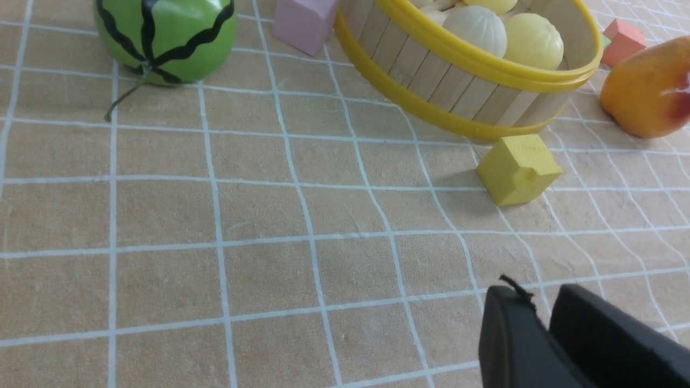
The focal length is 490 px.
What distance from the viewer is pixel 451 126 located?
37.0 centimetres

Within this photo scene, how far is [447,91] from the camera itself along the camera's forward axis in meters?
0.35

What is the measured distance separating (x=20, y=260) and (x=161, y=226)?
61 millimetres

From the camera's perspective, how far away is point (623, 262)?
1.157 feet

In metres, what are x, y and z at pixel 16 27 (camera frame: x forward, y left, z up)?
(0.289, 0.197, 0.103)

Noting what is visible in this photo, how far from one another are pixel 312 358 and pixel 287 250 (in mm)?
59

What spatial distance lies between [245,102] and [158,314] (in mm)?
152

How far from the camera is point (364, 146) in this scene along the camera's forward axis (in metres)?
0.33

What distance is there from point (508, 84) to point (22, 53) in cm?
30.3

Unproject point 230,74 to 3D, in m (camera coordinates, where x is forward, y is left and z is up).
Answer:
(0.329, 0.079, 0.085)

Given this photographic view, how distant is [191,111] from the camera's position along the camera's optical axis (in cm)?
29.8

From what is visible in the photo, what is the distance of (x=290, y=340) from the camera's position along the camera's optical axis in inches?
9.32

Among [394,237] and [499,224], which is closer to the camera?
[394,237]

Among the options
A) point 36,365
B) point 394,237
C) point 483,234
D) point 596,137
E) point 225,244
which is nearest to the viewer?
point 36,365

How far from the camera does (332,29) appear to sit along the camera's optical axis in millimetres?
395

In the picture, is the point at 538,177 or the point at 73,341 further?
the point at 538,177

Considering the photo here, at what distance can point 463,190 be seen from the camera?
1.121 ft

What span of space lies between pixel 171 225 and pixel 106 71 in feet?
0.37

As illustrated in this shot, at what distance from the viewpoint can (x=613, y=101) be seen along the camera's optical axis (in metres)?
0.45

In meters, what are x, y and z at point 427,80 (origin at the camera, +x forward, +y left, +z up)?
(0.349, -0.057, 0.086)

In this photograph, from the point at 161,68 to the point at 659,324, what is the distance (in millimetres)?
353

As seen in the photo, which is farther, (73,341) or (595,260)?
(595,260)

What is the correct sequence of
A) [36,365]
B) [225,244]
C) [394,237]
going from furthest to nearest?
[394,237] → [225,244] → [36,365]
